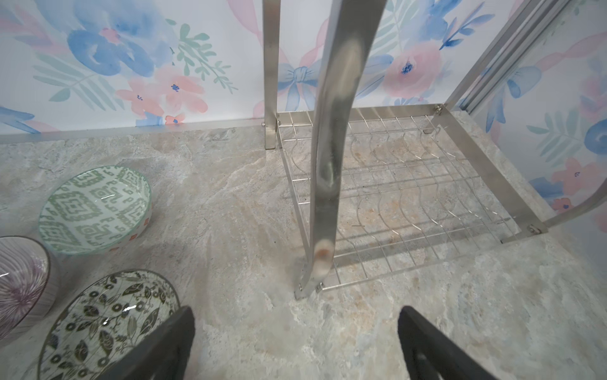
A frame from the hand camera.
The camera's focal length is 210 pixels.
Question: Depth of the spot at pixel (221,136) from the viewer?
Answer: 42.7 centimeters.

